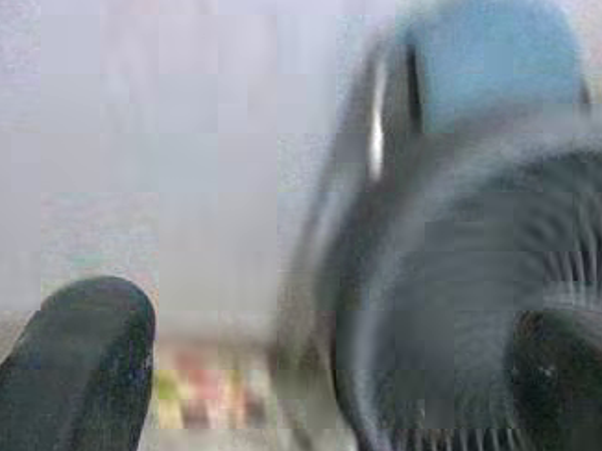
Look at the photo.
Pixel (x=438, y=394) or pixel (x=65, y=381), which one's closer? Pixel (x=65, y=381).
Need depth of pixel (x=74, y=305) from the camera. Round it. 9 cm.
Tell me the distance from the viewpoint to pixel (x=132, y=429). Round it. 9 cm.
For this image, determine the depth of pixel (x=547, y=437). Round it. 9 cm.
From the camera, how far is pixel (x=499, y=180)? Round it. 40 cm.
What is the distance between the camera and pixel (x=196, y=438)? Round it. 117 cm.
